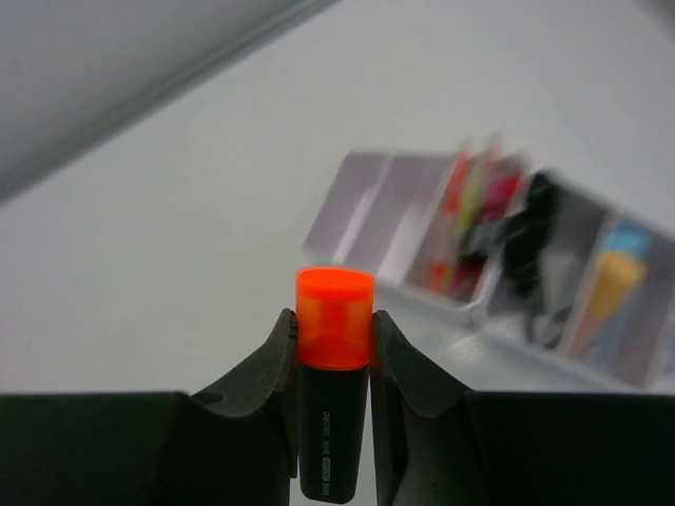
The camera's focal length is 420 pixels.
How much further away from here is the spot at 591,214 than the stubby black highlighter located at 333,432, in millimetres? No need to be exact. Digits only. 125
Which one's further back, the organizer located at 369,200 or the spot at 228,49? spot at 228,49
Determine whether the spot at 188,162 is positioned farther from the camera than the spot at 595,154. Yep
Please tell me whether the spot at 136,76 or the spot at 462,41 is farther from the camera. spot at 136,76
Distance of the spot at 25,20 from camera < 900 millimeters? Yep
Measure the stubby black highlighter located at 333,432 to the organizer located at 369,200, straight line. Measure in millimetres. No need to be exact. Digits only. 208
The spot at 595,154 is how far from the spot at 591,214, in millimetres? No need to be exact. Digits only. 132
